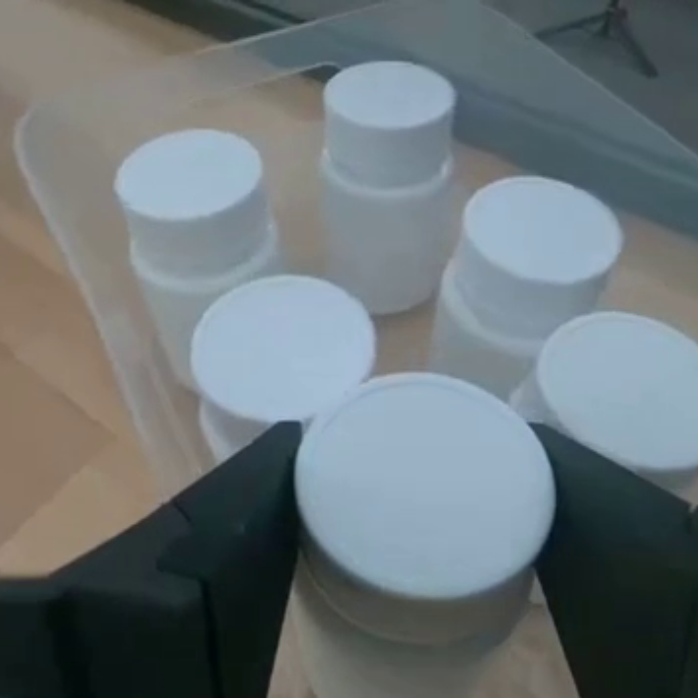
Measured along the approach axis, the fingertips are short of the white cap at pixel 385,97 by 9.1 centimeters.
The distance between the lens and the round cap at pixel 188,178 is 15.6 centimeters.
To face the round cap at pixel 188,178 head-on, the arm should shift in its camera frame up.
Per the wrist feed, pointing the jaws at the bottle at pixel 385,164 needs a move up.
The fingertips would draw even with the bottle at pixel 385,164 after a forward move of 8.5 centimeters.
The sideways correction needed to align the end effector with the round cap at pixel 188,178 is 5.1 centimeters to the left.
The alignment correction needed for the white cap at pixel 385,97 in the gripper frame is 0.2 centimeters to the left and 6.0 centimeters up.
